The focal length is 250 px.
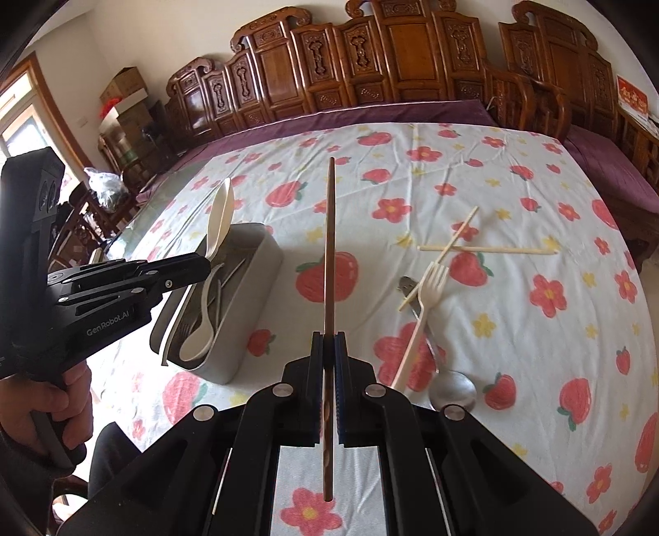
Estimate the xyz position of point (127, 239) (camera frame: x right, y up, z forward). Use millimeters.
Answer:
(-671, 130, 644)

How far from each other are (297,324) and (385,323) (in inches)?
3.85

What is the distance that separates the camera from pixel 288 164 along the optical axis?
53.6 cm

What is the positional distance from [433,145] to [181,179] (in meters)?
0.833

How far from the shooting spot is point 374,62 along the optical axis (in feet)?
2.801

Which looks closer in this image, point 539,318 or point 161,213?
point 539,318

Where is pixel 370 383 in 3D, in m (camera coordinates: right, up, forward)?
(0.015, -0.039, 0.087)

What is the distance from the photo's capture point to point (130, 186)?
129.2cm

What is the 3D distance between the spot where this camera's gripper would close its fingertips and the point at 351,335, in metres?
0.133

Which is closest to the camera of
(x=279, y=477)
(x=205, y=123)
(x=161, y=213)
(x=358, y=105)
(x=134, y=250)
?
(x=279, y=477)

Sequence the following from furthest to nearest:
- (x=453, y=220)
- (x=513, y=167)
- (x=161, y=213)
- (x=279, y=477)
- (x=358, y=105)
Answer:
(x=358, y=105) > (x=161, y=213) > (x=513, y=167) > (x=453, y=220) > (x=279, y=477)

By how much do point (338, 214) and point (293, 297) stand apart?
0.150 metres

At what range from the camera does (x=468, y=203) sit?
0.320 meters

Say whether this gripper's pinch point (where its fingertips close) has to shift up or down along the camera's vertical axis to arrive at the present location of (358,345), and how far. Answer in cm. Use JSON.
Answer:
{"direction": "down", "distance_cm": 3.1}

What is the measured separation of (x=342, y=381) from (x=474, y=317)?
0.665ft

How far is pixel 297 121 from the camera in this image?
1086mm

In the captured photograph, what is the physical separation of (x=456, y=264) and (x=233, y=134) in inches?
62.06

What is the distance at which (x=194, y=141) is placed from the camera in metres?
1.499

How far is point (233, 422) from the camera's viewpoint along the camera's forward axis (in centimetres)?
6.9

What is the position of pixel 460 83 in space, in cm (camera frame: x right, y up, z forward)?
(59.9, 88.4, 77.5)

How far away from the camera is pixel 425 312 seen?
24.2 centimetres

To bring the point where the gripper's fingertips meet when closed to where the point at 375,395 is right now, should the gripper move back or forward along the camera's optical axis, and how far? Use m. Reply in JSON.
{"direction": "back", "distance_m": 0.053}

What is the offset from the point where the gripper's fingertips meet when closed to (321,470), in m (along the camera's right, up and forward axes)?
(-0.007, -0.137, 0.053)

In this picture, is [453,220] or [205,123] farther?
[205,123]

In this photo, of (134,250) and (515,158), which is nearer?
(515,158)

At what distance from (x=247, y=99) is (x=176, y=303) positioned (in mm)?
1432

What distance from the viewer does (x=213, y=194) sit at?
564 mm
